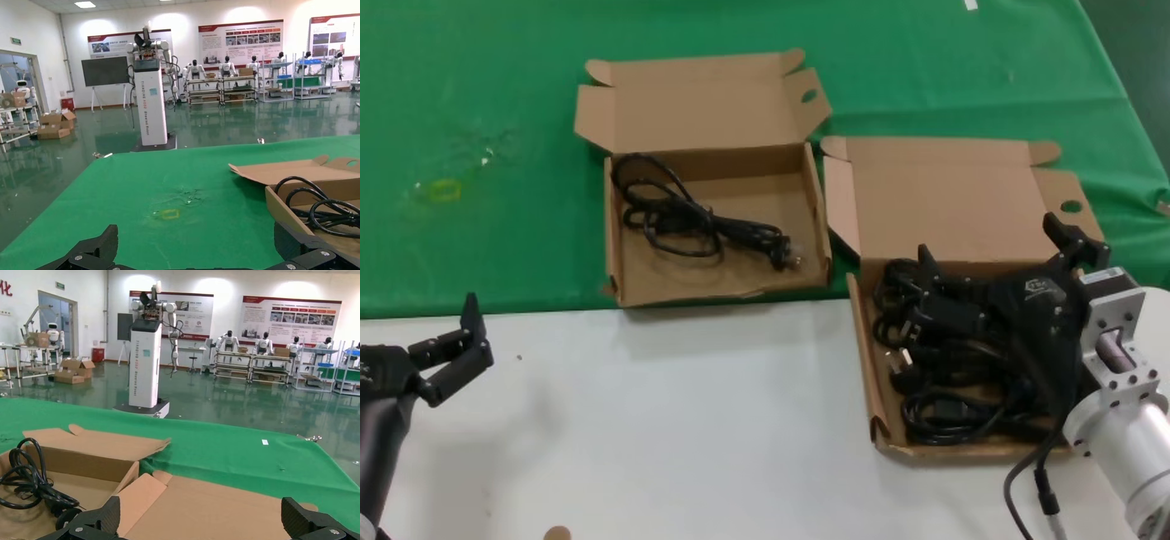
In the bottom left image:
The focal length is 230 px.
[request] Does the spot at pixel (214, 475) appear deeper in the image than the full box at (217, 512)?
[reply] Yes
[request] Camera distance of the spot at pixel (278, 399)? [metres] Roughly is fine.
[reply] The spot at pixel (278, 399) sits about 4.62 metres away.
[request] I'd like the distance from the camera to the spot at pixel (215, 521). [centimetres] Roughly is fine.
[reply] 35 centimetres.
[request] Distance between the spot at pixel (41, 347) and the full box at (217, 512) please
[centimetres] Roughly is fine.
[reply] About 520 centimetres apart.
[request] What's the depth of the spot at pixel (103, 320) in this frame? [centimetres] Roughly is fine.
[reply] That's 691 centimetres.
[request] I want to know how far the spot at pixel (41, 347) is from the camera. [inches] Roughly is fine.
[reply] Maybe 179 inches.
